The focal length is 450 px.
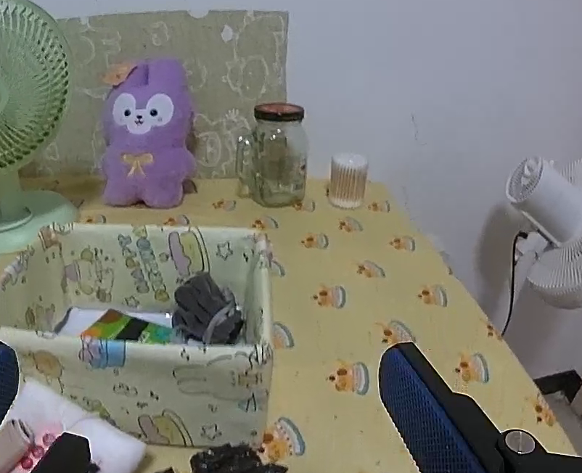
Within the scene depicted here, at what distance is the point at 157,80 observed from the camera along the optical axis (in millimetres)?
604

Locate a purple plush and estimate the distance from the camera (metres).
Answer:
(147,144), 0.589 metres

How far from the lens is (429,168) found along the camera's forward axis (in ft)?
2.617

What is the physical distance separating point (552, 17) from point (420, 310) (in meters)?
0.685

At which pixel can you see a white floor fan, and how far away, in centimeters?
[572, 223], 66.7 centimeters

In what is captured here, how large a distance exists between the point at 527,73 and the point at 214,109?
608 mm

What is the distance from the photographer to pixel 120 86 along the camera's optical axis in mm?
598

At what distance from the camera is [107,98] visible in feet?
2.106

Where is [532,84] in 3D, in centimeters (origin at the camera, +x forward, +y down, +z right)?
(75.6, -28.4, 49.2)

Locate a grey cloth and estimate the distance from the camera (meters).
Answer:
(205,307), 0.349 meters

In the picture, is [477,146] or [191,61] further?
[477,146]

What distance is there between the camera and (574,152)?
0.843m

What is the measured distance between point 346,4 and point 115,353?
0.628 metres

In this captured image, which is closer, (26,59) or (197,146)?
(26,59)

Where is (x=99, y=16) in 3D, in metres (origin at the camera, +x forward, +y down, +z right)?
(0.580, -0.342, -0.282)

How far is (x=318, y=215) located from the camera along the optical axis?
2.073ft

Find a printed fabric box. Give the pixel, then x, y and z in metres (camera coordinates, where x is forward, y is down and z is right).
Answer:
[144, 376], at (0.240, 0.082, -0.082)

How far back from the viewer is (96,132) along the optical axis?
66.4 cm

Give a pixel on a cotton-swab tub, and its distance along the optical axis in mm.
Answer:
[348,180], 649 mm

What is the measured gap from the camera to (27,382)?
23.5cm

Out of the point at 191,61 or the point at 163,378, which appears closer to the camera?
the point at 163,378

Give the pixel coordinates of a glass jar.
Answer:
(278, 154)

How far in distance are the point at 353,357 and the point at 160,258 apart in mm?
188
